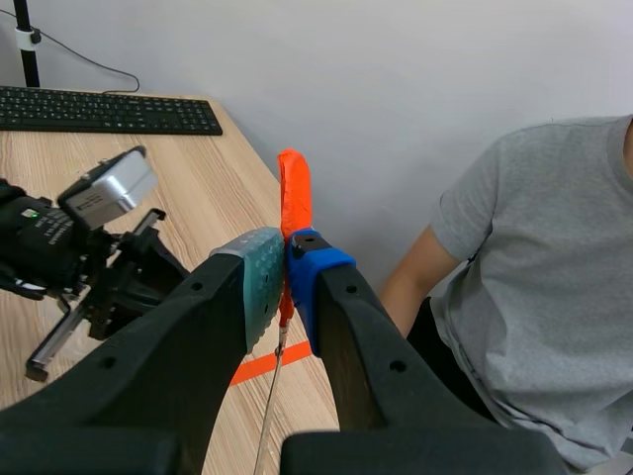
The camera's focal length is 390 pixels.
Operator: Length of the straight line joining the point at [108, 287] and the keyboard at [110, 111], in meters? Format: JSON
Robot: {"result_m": 0.571}
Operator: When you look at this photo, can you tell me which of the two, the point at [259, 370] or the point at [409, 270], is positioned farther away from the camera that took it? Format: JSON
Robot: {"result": "point at [409, 270]"}
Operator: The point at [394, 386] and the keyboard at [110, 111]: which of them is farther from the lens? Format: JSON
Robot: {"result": "keyboard at [110, 111]"}
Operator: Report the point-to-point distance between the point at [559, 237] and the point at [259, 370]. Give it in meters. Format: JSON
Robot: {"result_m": 0.475}
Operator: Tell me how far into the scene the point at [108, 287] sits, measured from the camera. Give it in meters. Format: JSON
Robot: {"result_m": 0.265}
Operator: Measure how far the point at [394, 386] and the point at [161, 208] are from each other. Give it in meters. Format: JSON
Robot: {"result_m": 0.589}
